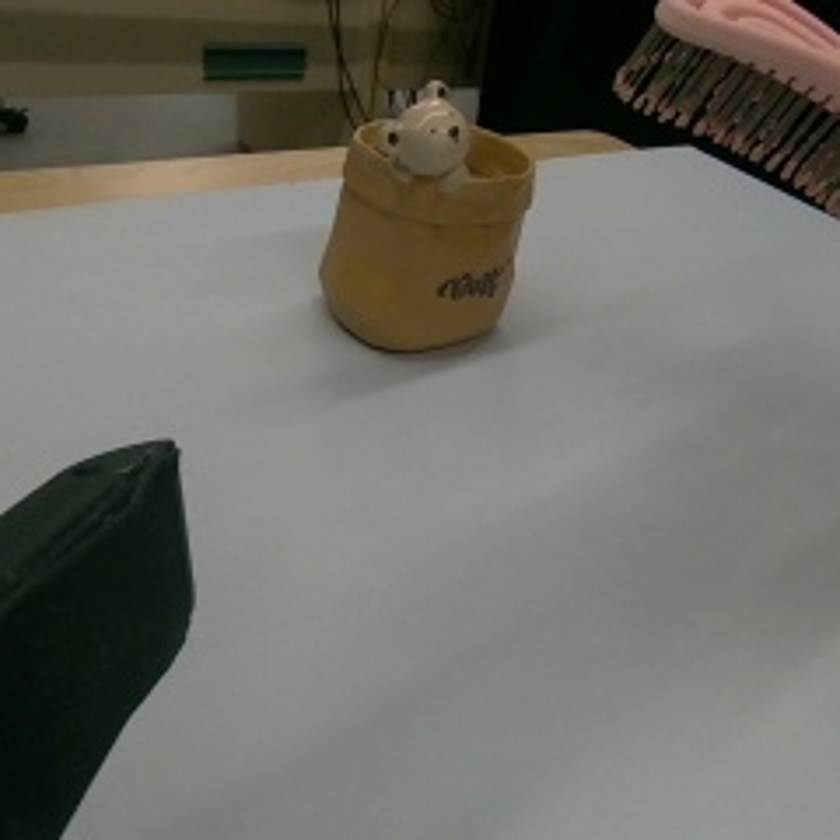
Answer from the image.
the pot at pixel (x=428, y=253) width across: 2.9 in
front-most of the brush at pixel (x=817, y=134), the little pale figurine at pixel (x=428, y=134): the brush
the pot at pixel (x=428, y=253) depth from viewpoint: 11.7 in
